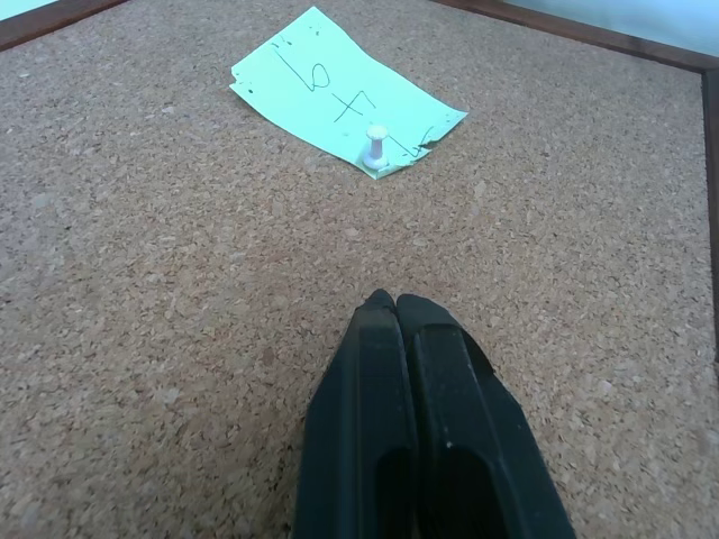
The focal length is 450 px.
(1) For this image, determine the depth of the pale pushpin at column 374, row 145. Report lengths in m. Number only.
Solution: 0.138
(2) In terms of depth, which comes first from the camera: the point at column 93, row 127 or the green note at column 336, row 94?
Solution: point at column 93, row 127
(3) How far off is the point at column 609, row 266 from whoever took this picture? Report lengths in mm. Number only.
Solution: 124
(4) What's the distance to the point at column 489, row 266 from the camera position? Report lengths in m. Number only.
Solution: 0.120
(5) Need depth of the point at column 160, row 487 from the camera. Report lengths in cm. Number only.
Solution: 7.9
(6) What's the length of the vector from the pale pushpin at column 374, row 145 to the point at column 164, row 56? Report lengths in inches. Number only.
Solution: 4.1
